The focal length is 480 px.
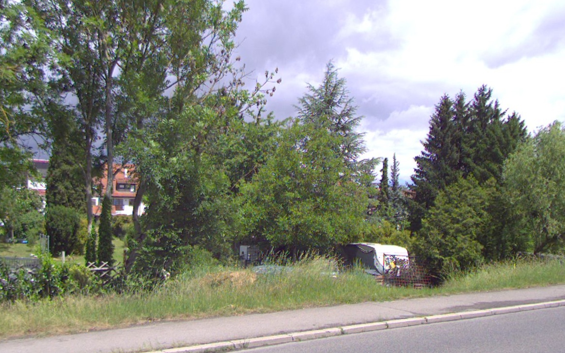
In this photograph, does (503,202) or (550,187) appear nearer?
(550,187)

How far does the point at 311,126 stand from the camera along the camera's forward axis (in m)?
30.5

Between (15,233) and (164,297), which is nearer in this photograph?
(164,297)

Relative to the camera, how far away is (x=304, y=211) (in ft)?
82.4

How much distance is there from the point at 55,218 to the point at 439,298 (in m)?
39.7

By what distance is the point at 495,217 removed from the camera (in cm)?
2530

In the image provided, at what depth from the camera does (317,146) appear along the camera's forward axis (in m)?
30.4

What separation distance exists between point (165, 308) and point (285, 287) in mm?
3113

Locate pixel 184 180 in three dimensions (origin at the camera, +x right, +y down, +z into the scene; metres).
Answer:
(-2.51, 0.08, 12.04)

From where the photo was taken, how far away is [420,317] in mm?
8821

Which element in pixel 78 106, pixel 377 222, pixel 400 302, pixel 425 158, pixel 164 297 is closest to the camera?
pixel 164 297

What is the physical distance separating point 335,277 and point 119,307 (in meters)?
5.97

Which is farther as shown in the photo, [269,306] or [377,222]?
[377,222]

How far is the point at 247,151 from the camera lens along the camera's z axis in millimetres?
32480

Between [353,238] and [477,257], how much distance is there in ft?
34.5

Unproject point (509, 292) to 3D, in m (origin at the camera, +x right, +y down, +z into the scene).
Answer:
(5.52, 2.77, 12.29)

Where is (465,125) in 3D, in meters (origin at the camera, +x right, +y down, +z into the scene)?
(18.25, -4.86, 51.50)

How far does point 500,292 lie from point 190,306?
7.98 meters

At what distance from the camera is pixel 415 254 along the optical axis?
82.6 ft

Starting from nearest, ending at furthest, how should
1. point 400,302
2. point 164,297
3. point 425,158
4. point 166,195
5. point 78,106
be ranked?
point 164,297, point 400,302, point 166,195, point 78,106, point 425,158

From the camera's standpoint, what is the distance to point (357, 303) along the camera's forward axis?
9.90m

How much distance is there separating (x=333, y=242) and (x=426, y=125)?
27355mm

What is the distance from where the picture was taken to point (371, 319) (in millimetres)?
8177
